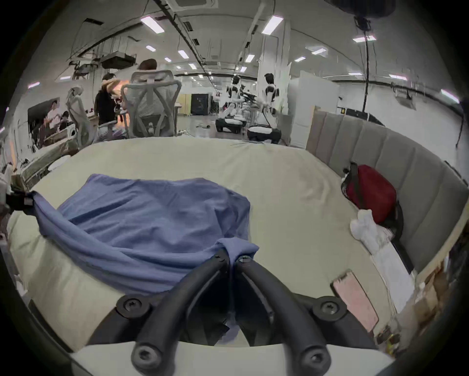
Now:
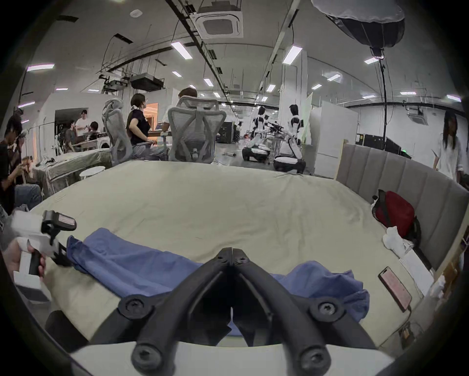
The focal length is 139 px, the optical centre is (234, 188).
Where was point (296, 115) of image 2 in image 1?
[271, 84]
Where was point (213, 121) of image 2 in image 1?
[167, 92]
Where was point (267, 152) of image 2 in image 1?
[243, 122]
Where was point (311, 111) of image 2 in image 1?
[289, 81]
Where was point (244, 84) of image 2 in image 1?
[222, 55]
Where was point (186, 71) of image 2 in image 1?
[159, 45]
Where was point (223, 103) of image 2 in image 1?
[200, 75]
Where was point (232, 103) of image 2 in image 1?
[211, 74]
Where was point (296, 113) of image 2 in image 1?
[271, 82]
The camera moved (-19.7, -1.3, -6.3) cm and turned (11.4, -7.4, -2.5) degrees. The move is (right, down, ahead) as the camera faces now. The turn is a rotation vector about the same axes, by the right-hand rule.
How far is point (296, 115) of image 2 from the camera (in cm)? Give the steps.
Same point in image 1: (271, 84)
Lens distortion: too large to triangulate
Depth by eye ≈ 251.2 cm
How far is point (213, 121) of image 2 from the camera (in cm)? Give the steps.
Same point in image 1: (167, 92)
Lens distortion: too large to triangulate
Depth by eye ≈ 112.0 cm
